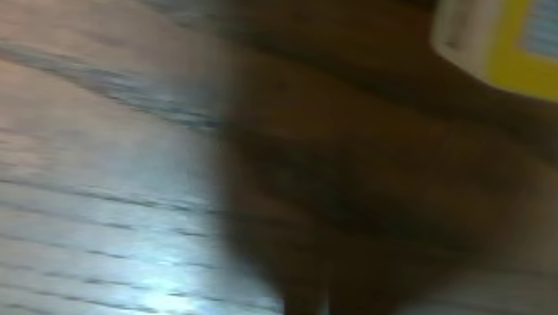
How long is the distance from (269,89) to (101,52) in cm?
2.6

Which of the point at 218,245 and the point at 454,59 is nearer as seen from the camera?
the point at 454,59

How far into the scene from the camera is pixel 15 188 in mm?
97

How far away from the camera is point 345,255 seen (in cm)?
9.4

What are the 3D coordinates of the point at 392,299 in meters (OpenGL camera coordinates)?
(0.019, -0.024, -0.095)

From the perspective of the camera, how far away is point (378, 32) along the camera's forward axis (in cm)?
8.4

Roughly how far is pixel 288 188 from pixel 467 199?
0.093 ft

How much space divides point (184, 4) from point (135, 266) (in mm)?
44

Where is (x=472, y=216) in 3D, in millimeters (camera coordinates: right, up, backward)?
(31, -10, -90)

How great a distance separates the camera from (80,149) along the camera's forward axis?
94 mm

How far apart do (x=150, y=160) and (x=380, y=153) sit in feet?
0.120

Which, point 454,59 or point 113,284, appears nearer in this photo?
point 454,59

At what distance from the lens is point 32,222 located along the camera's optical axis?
9.8 centimetres

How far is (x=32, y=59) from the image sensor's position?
9.1 centimetres

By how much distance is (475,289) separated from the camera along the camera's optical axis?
3.67 inches

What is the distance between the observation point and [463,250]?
0.092 m

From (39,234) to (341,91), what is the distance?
0.057 m

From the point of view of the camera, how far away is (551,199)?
0.088 metres

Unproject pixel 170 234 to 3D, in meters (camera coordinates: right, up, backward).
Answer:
(-0.018, -0.013, -0.096)
